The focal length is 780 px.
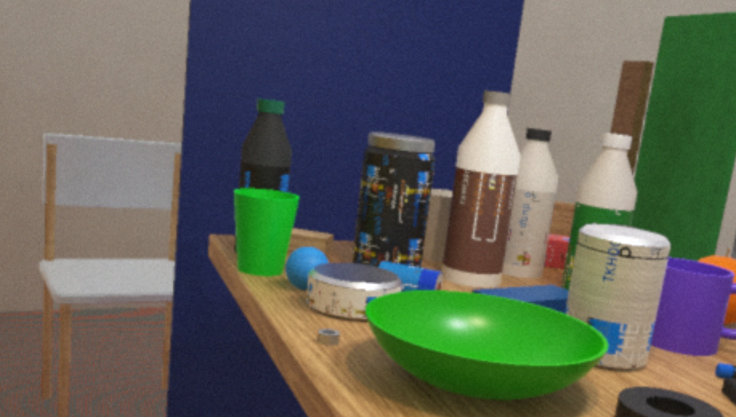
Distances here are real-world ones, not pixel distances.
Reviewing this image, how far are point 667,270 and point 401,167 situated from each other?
29.4 centimetres

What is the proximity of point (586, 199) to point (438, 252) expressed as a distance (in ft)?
0.758

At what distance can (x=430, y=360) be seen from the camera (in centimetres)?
48.6

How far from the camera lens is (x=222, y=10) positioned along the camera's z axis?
1186 mm

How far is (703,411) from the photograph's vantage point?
19.30 inches

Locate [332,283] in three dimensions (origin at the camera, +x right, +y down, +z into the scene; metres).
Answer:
(-0.030, 0.065, 0.671)

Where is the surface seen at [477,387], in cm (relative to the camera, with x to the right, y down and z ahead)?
(7.0, 11.5, 48.8)

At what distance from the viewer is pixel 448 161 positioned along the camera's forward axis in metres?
1.347

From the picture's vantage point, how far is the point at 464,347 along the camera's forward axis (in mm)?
613

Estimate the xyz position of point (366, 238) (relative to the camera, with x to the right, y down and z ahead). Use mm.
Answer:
(-1, 33, 855)

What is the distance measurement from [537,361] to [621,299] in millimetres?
85

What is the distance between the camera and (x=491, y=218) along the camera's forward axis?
848mm

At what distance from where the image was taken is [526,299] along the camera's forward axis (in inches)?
28.08

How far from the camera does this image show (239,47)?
1203mm

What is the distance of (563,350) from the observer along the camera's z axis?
1.914 feet
